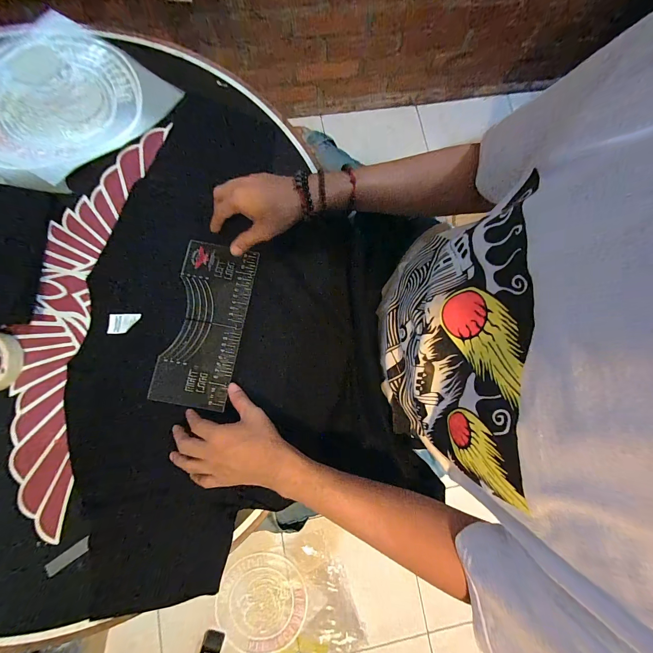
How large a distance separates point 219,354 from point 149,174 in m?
0.348

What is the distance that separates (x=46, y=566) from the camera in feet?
1.320

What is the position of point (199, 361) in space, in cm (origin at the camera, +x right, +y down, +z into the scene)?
(-19.7, 5.5, 44.5)

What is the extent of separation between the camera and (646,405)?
0.466 ft

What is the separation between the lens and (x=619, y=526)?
15.0 cm

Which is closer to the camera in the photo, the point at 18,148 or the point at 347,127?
the point at 18,148

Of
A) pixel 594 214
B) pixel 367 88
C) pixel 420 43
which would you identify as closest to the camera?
pixel 594 214

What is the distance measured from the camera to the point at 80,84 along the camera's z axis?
53.8cm

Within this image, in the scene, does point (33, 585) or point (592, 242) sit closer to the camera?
point (592, 242)

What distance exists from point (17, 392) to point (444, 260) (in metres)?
0.634

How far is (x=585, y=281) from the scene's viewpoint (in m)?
0.181

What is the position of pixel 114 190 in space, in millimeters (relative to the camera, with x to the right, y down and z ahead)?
(-367, -235, 499)

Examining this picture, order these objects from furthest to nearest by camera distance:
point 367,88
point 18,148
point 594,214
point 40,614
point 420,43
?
point 367,88
point 420,43
point 18,148
point 40,614
point 594,214

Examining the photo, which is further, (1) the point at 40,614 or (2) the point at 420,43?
(2) the point at 420,43

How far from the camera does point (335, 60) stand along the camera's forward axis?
100.9cm

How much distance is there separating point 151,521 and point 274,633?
0.864m

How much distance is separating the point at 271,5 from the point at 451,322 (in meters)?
1.113

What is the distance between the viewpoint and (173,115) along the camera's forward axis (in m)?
0.521

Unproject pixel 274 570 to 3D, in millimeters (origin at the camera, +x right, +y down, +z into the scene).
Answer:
(-171, 795, 939)

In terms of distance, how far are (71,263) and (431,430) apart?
0.595 metres

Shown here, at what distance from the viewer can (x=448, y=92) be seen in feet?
3.867

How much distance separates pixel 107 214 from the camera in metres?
0.491

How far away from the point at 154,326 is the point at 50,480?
26.3 cm
